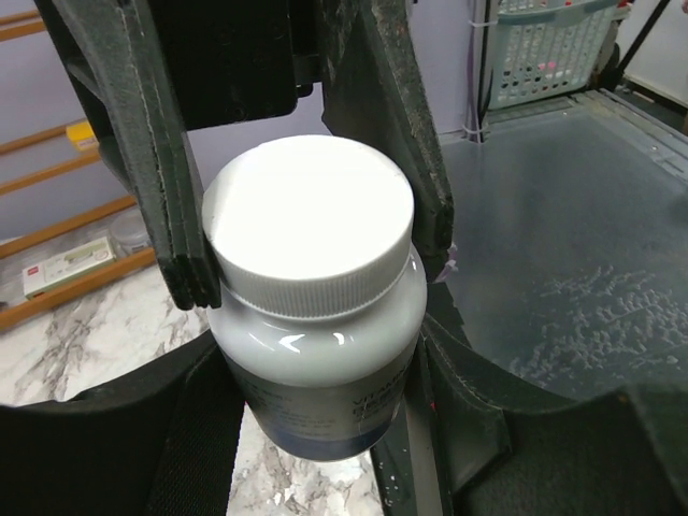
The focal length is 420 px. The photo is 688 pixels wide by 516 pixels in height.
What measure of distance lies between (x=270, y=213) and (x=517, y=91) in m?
0.81

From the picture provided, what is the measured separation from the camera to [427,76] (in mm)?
670

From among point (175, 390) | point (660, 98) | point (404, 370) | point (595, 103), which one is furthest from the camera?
point (660, 98)

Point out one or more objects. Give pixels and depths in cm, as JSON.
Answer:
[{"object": "white-capped bottle", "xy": [323, 366], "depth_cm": 8.1}]

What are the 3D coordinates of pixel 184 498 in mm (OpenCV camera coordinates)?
(-32, 46, 82)

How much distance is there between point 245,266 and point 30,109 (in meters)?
0.73

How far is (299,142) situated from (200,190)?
0.02 m

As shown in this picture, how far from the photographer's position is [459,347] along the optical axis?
103 mm

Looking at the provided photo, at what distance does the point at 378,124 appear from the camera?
0.09 m

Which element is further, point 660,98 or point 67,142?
point 660,98

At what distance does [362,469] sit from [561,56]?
784 millimetres

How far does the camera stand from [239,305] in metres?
0.08

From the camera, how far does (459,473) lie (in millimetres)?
76

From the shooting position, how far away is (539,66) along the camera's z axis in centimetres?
74.6

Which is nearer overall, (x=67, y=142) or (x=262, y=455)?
(x=262, y=455)

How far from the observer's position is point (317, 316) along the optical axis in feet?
0.24

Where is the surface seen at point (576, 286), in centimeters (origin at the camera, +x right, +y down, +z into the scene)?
(25.7, 2.6, 47.1)

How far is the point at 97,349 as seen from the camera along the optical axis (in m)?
0.49
